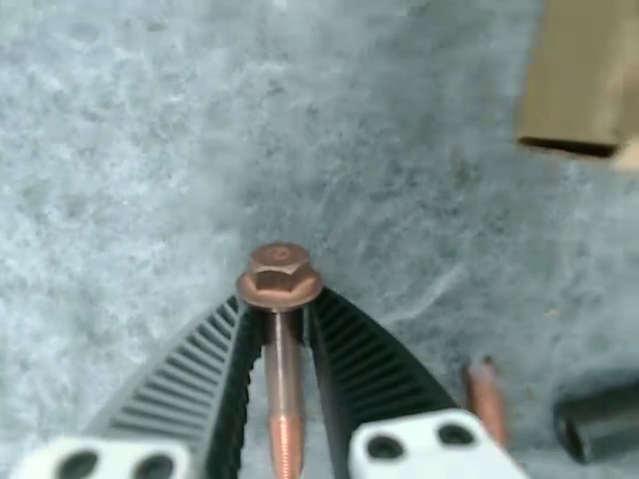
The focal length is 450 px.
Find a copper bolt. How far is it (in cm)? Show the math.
Pixel: (482, 379)
Edge pixels: (469, 406), (504, 401)
Size in the image = sqrt((504 - 469)**2 + (406 - 401)**2) = 35 px
Real size ~ 1.0 cm
Distance from the camera = focal length * real size / size in the image = 450 * 1.0 / 35 = 12.9 cm
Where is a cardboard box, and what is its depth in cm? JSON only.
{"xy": [580, 102], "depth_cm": 9.6}
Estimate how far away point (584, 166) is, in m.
0.132
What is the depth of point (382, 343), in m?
0.101
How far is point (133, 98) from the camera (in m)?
0.126
